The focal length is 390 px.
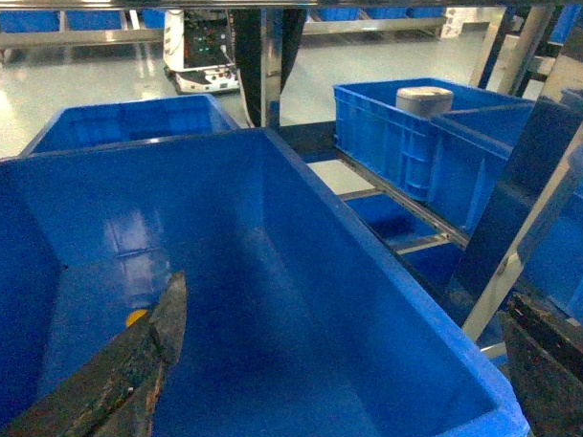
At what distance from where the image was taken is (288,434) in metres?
0.363

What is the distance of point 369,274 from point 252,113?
0.755 meters

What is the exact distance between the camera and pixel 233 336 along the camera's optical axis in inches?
18.35

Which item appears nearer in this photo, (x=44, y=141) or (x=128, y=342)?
(x=128, y=342)

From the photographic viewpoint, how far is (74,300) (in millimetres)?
521

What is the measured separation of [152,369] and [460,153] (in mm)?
621

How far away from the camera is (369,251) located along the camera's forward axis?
0.319 meters

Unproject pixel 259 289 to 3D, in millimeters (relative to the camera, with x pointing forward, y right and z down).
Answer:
(533, -43, 97)

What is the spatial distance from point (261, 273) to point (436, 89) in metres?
0.730

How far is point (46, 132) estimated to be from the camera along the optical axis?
2.296ft

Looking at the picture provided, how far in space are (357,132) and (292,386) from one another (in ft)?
2.257

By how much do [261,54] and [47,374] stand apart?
71.0 centimetres

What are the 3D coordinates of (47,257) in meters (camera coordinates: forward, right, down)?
(0.533, -0.329, 0.053)

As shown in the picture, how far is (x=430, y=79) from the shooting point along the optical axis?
108.0 cm

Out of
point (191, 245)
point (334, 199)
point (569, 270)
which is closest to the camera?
point (334, 199)

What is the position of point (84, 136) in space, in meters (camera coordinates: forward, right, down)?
(0.885, -0.461, -0.184)

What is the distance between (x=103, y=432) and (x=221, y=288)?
0.474 metres

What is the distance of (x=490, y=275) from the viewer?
0.334 metres

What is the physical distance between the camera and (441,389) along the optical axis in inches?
9.75

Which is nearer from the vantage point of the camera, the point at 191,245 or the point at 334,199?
the point at 334,199

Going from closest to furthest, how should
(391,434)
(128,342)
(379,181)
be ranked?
(128,342), (391,434), (379,181)

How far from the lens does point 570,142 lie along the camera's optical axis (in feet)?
0.806
